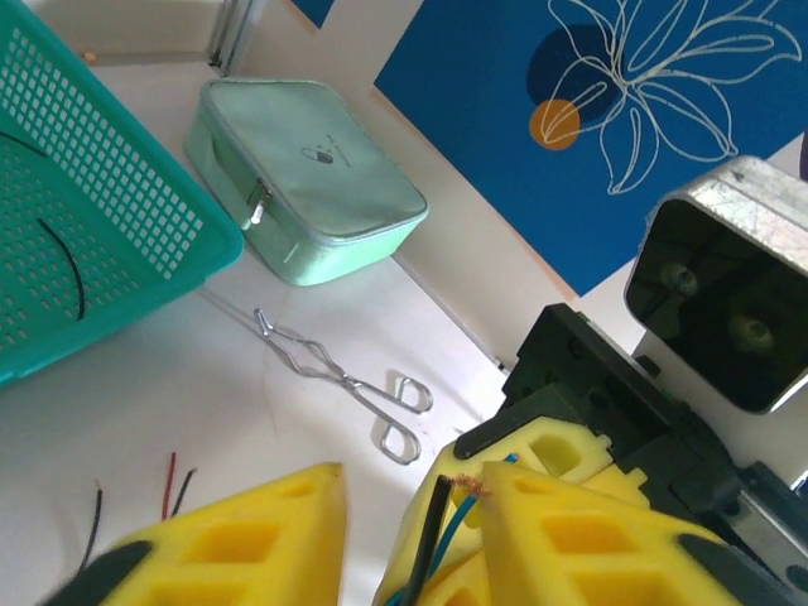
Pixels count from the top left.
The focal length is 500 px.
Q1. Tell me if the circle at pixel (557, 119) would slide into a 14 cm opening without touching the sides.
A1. Yep.

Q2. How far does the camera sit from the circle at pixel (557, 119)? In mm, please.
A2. 600 mm.

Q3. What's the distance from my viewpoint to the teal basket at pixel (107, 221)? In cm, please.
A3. 47.4 cm.

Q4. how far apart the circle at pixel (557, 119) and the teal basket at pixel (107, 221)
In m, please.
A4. 0.508 m.

